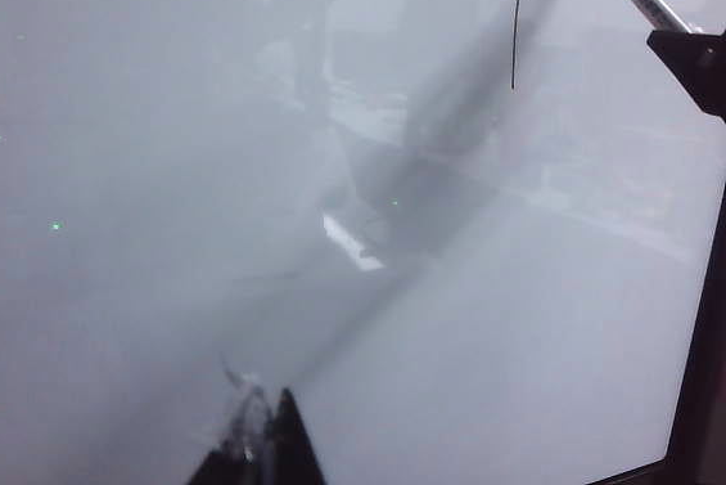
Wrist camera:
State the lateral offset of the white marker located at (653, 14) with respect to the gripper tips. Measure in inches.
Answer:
right: 9.4
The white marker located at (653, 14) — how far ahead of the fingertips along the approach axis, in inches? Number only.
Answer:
14.1
